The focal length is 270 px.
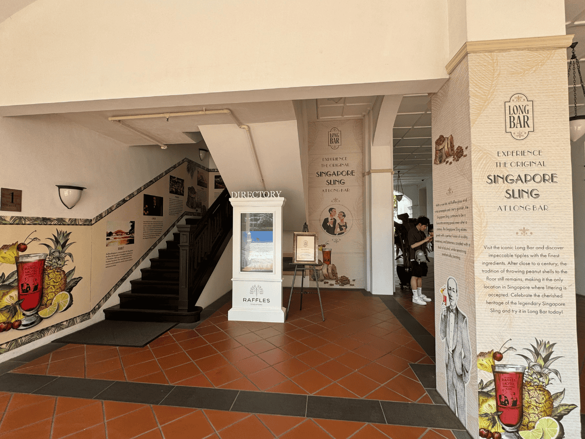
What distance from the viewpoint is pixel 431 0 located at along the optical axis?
224 centimetres

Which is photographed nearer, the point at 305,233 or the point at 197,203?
the point at 305,233

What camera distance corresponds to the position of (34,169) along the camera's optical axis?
329 cm

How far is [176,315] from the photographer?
4.18 m

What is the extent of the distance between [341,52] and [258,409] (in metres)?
2.97

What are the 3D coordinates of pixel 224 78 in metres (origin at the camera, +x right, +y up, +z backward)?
(-0.61, 1.24, -2.42)

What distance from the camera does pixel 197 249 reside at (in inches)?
189

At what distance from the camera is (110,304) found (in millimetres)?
4468

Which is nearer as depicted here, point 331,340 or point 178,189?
point 331,340

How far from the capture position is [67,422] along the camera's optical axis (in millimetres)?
2016

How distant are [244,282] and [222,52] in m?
3.12

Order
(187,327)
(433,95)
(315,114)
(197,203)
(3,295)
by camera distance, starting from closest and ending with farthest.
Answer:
(433,95), (3,295), (187,327), (315,114), (197,203)

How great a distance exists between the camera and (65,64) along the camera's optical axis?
259cm

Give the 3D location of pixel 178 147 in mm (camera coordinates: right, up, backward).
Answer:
(-2671, 1679, -6389)

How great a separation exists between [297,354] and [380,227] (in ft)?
11.5

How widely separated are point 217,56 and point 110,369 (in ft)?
10.6

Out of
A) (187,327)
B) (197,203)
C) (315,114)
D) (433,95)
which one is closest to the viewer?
(433,95)

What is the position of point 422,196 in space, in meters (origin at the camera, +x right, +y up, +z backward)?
(7.72, 1.37, -16.39)

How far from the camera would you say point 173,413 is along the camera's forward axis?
6.92 feet

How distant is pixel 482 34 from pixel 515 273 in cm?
165

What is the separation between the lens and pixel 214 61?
243 centimetres

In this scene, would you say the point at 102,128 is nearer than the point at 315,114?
Yes

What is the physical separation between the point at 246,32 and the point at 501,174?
232cm
